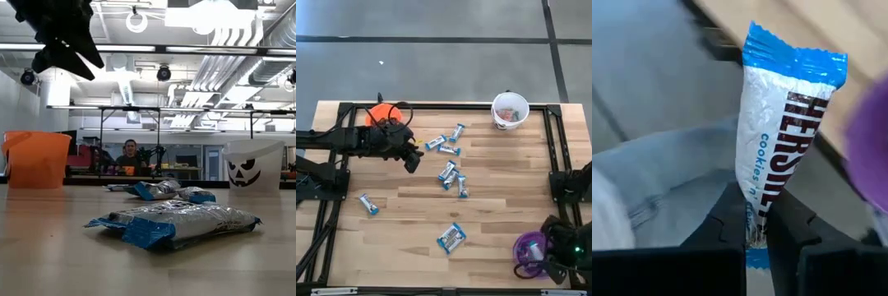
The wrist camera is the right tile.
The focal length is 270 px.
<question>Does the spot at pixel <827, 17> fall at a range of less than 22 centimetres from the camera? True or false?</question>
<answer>false</answer>
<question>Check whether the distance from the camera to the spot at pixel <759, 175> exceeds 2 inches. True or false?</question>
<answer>true</answer>
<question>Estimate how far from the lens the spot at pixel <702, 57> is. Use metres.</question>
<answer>1.475 metres</answer>
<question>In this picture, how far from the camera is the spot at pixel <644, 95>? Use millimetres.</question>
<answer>1822 millimetres</answer>
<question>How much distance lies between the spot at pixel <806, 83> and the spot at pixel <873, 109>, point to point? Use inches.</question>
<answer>8.5 inches</answer>
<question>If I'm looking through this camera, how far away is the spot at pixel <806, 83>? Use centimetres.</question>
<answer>7.1 centimetres</answer>
